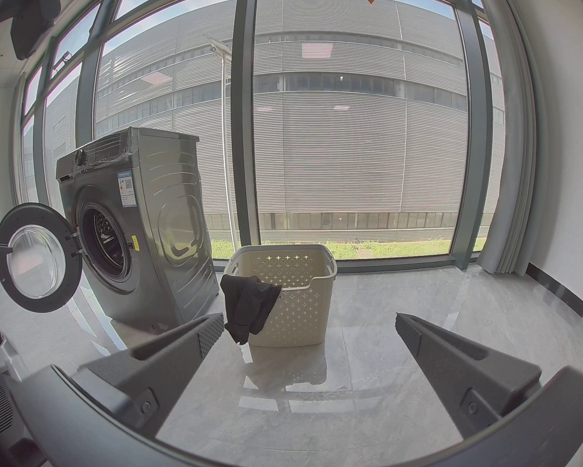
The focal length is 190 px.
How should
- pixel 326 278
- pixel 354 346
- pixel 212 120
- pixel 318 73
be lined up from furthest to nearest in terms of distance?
pixel 212 120, pixel 318 73, pixel 354 346, pixel 326 278

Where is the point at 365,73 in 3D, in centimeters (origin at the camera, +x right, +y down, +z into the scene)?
(40.1, -88.2, 77.2)

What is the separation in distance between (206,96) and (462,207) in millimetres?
1833

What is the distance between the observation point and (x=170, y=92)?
0.883 meters

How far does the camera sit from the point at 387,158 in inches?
37.49

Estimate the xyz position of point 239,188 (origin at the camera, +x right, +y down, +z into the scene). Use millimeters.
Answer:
(-274, -230, 949)

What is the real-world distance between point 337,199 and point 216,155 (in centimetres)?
76.4

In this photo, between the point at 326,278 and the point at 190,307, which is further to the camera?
the point at 190,307

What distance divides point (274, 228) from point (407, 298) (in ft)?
2.894

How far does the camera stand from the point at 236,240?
3.950 ft

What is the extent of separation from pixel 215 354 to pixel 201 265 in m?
0.403

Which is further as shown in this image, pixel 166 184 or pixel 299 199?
pixel 299 199

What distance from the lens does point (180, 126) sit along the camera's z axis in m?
0.962

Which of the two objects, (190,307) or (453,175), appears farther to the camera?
(453,175)

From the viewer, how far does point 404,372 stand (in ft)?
1.732

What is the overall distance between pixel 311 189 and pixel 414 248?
84.0 centimetres

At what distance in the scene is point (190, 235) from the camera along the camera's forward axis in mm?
763

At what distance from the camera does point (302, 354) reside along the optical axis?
66.9 centimetres

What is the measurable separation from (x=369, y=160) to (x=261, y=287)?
2.909 feet

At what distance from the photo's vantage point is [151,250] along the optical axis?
1.754ft

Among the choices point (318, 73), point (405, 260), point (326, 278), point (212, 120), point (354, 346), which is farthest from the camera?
point (405, 260)

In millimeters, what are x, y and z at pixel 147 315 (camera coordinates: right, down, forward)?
(-614, 352, 654)

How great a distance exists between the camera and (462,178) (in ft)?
3.092
